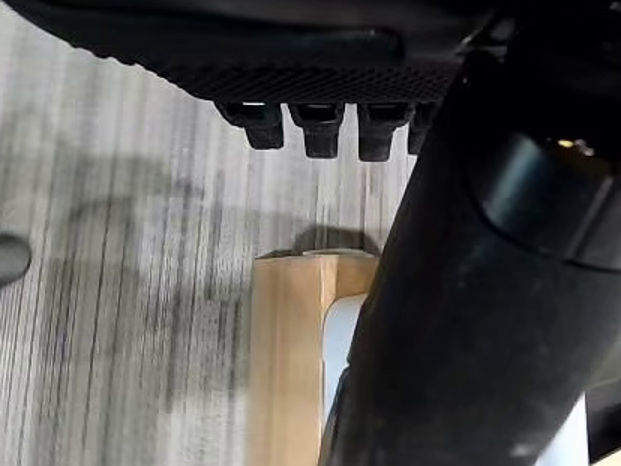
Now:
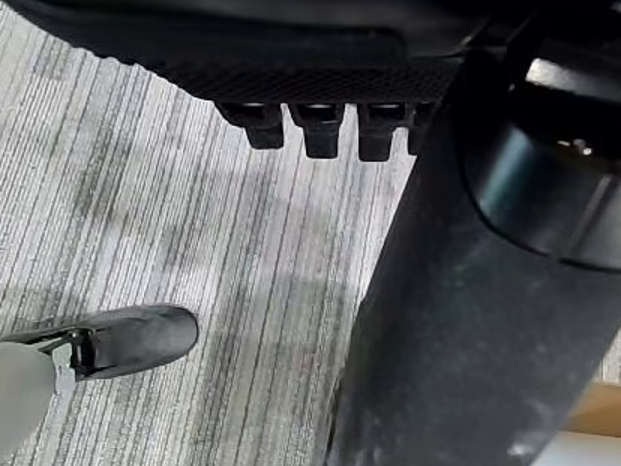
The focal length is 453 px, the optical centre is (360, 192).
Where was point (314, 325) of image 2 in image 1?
[160, 240]
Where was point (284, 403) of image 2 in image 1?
[136, 312]
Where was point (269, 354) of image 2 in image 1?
[115, 270]
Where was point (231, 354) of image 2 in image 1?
[74, 273]
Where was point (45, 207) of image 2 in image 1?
out of view
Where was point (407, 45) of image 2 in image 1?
on the gripper
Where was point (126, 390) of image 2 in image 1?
out of view
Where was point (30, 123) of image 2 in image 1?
out of view
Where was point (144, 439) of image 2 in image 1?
out of view
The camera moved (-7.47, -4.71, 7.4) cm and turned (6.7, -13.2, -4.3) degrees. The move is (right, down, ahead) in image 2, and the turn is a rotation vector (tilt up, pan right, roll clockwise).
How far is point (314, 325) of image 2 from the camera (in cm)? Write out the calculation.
Match in image 1: (160, 240)
Lens distortion: small
Without the rotation = (160, 240) rotated by (-6.7, 13.2, 4.3) degrees = (268, 279)
Disparity in x = 268 − 314 = -46 px
Pixels from centre = 268 − 360 = -92 px
Depth = (focal length × move right − pixels from centre × move ahead) / disparity = (453 × (-7.47) − (-92) × 7.4) / (-46) = (-3383.91 − (-680.8)) / (-46) = -2703.11 / (-46) = 58.8 cm
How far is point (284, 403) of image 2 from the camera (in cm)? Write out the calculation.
Match in image 1: (136, 312)
Lens distortion: small
Without the rotation = (136, 312) rotated by (-6.7, 13.2, 4.3) degrees = (240, 345)
Disparity in y = 345 − 403 = -58 px
Pixels from centre = 345 − 192 = 153 px
Depth = (focal length × move down − pixels from centre × move ahead) / disparity = (453 × (-4.71) − 153 × 7.4) / (-58) = (-2133.63 − 1132.2) / (-58) = -3265.83 / (-58) = 56.3 cm
